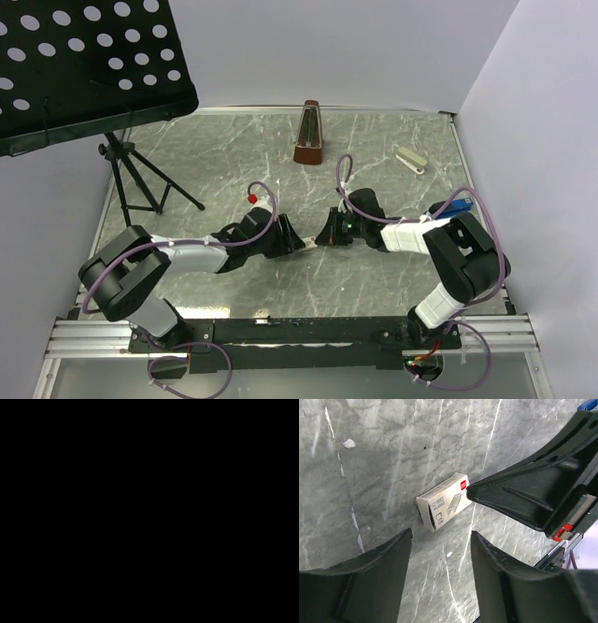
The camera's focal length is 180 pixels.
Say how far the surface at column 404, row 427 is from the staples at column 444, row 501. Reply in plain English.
I'd say 0.069 m.

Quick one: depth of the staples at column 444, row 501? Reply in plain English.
That's 0.165 m.

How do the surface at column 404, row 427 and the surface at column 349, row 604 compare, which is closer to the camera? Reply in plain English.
The surface at column 349, row 604 is closer.

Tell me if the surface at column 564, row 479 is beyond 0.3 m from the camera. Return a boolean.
false

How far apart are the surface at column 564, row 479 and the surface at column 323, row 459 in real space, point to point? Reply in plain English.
About 0.180 m apart.

